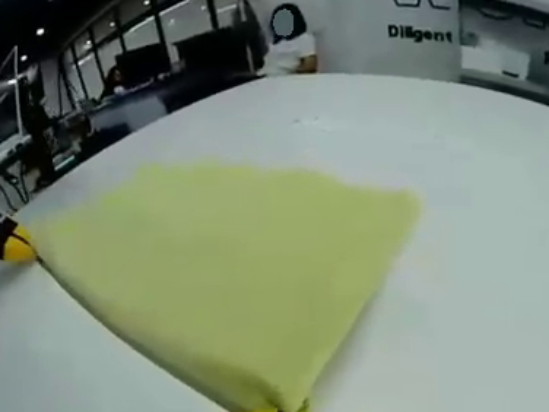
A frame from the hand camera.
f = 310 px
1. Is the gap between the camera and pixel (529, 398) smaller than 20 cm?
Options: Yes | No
Yes
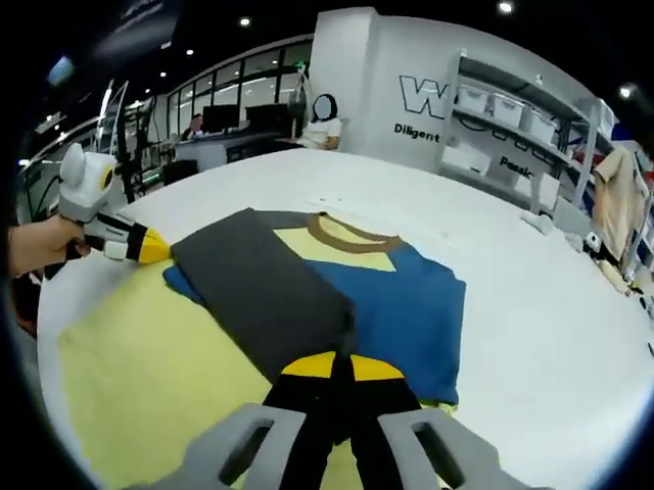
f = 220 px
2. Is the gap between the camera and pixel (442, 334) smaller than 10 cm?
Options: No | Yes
No
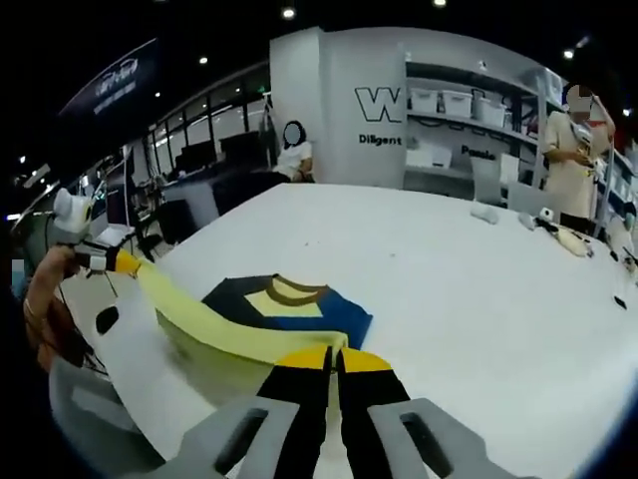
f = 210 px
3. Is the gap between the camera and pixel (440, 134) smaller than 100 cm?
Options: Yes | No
No
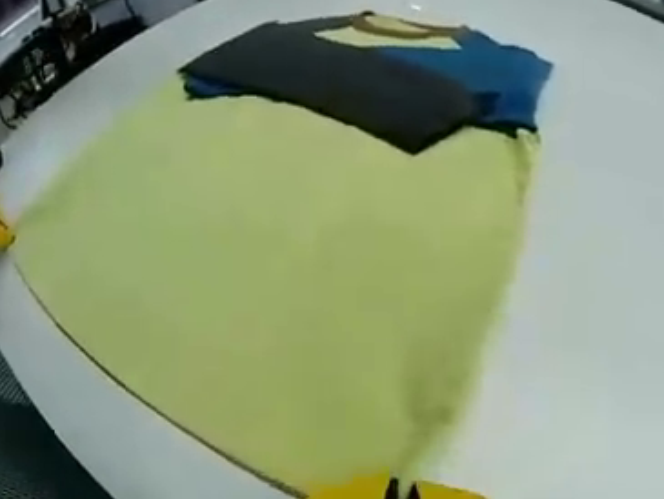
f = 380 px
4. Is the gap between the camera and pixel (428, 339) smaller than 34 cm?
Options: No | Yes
Yes
